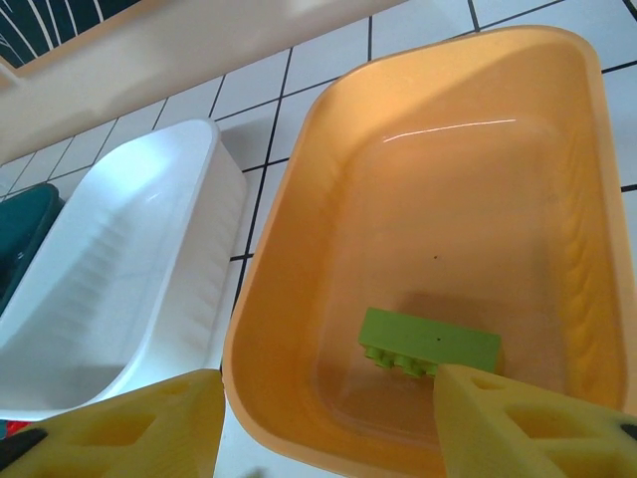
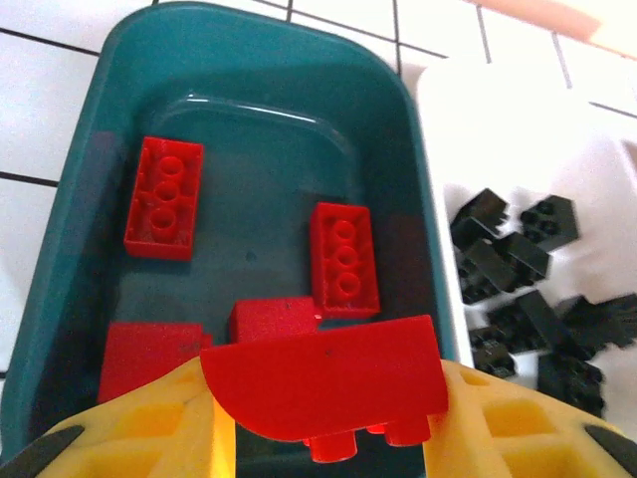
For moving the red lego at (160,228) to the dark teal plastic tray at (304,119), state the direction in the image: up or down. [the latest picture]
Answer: up
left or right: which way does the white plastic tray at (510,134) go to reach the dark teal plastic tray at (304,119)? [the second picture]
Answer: left
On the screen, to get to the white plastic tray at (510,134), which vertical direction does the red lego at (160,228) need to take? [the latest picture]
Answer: up
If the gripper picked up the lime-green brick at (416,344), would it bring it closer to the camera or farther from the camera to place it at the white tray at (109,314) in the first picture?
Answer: farther
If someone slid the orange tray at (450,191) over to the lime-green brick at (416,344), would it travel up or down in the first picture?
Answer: down
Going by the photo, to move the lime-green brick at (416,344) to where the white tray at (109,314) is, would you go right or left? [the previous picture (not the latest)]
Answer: left
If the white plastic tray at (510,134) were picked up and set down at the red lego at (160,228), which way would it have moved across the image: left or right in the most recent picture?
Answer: left
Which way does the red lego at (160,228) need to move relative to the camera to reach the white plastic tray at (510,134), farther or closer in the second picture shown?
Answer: farther
